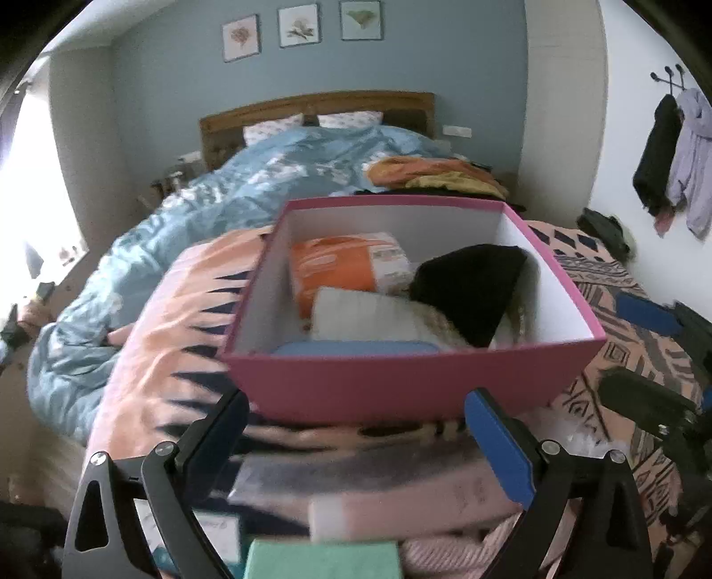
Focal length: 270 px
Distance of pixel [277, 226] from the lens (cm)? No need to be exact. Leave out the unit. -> 29
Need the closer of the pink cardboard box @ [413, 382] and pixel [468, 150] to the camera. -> pink cardboard box @ [413, 382]
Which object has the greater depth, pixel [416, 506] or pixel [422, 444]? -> pixel [422, 444]
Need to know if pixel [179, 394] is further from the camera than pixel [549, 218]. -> No
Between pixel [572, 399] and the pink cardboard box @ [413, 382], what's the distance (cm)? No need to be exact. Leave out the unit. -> 21
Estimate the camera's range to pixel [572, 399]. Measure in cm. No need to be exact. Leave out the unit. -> 22
